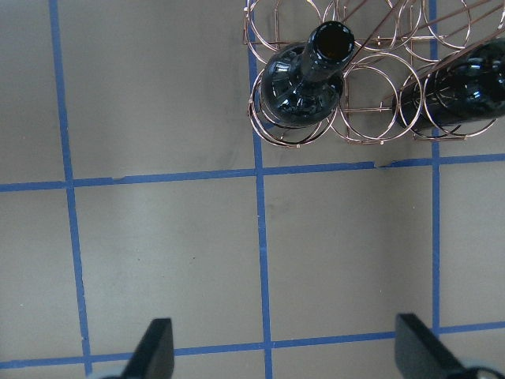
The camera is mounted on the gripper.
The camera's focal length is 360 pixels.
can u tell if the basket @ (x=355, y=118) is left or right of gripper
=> Pretty sure it's right.
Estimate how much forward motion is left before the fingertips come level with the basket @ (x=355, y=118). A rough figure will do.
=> Something like 13 inches.
